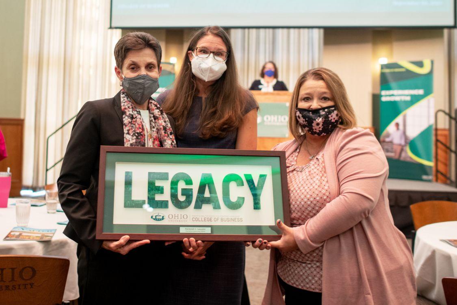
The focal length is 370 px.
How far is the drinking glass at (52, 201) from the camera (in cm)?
252.9
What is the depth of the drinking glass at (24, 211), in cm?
209.0
